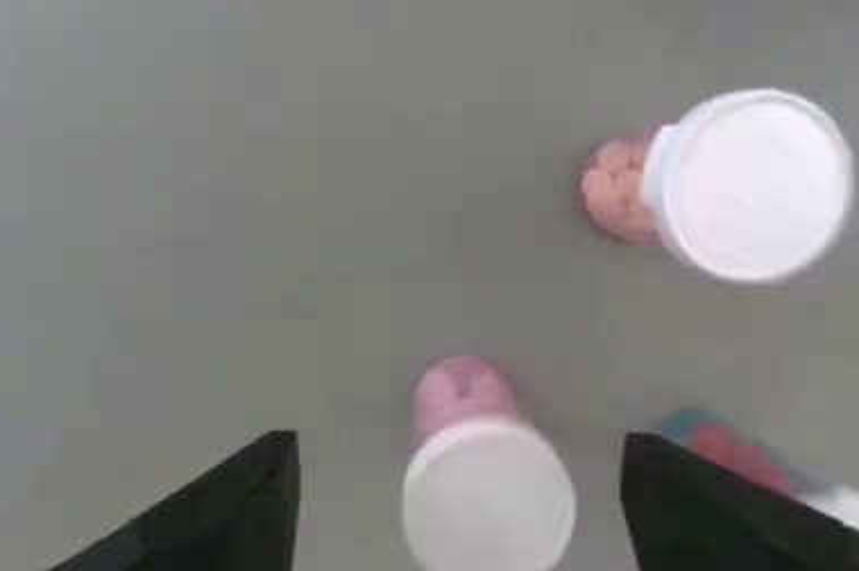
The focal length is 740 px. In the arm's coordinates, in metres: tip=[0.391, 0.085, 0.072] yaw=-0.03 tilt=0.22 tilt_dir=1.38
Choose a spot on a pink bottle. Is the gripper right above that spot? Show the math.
Pink bottle: at (483, 486)
Where the gripper would land: (461, 458)
Error right in the image ≈ 0.003 m
Error up in the image ≈ -0.004 m
Image right, in the arm's axes = (cos(yaw), sin(yaw)) = (cos(-0.03), sin(-0.03)) = (1.000, -0.030)
Image up, in the arm's axes = (-sin(yaw), cos(yaw)) = (0.030, 1.000)
Move = error right × image right + error up × image up = 0.003 × (1.000, -0.030) + (-0.004) × (0.030, 1.000) = (0.003, -0.004) m
Target = tip + move = (0.391, 0.085) + (0.003, -0.004) = (0.394, 0.081) m
Length of the move = √(0.003² + (-0.004)²) = 0.005 m
Lined up (within 0.02 m)? 0.005 < 0.02, so yes
